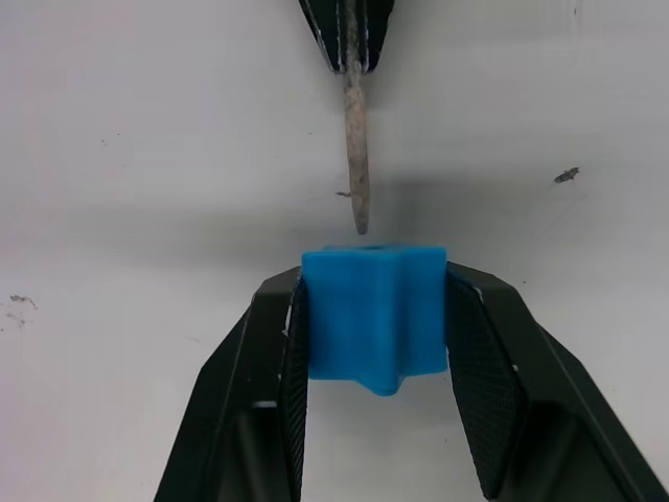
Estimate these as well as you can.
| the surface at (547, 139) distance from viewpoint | 10.6 cm. |
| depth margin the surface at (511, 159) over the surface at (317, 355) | 2.0 cm. |
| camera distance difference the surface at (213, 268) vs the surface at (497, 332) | 4.2 cm. |
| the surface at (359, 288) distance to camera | 8.3 cm. |
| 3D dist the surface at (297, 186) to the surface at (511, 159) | 5.6 cm. |
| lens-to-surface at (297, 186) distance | 10.7 cm. |
